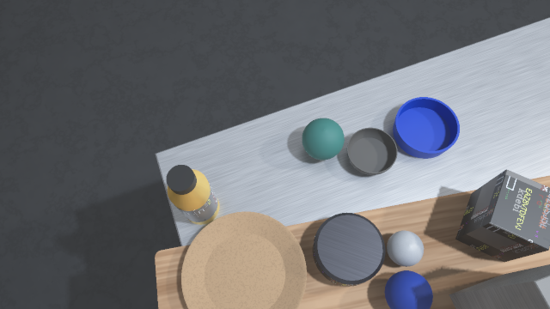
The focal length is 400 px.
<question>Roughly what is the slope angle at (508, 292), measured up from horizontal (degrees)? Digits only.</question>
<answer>90</answer>
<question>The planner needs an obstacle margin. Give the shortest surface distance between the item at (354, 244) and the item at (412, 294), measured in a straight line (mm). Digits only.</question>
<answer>15</answer>
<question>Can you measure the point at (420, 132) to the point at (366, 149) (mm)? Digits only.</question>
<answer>83</answer>
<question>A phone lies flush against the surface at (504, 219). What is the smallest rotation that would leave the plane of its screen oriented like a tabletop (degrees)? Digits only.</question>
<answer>0</answer>
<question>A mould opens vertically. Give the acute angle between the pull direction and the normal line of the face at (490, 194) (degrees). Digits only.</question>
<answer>90</answer>
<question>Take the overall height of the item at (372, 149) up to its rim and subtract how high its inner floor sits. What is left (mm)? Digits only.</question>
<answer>18</answer>
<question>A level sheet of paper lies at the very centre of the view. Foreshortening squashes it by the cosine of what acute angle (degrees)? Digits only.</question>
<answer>23</answer>
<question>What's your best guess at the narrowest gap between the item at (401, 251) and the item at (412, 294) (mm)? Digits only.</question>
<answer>5</answer>
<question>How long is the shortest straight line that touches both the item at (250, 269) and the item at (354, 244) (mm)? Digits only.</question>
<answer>11</answer>
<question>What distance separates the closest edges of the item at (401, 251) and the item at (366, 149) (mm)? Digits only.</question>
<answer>79</answer>
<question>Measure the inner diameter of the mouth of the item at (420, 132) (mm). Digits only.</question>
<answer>80</answer>
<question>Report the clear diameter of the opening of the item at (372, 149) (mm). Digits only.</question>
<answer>64</answer>
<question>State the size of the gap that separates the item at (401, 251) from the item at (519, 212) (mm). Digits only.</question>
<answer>51</answer>
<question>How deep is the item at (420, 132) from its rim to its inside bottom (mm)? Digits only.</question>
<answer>21</answer>
